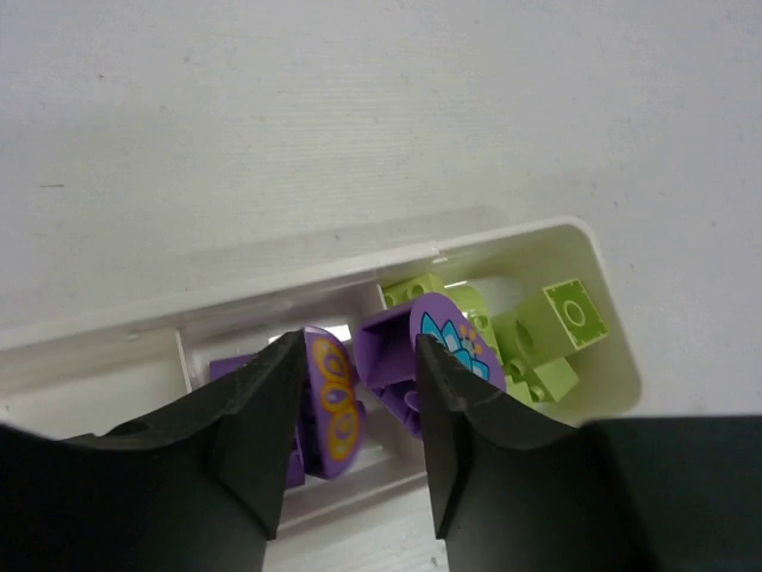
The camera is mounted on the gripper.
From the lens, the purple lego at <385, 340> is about 18.6 cm away.
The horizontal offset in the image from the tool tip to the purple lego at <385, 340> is 0.7 cm to the right.
